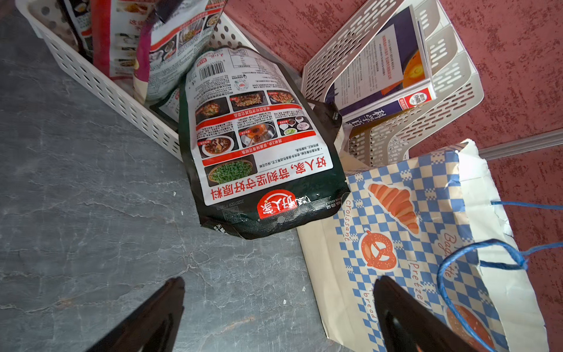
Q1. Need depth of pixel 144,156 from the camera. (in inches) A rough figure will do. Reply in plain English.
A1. Depth: 11 in.

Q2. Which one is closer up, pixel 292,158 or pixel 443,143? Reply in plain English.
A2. pixel 292,158

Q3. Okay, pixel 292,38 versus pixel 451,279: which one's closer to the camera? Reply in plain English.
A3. Pixel 451,279 sits closer.

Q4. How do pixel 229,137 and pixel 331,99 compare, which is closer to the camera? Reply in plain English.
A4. Pixel 229,137, it seems.

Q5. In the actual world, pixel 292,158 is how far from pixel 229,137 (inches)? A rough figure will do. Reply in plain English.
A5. Best guess: 3 in.

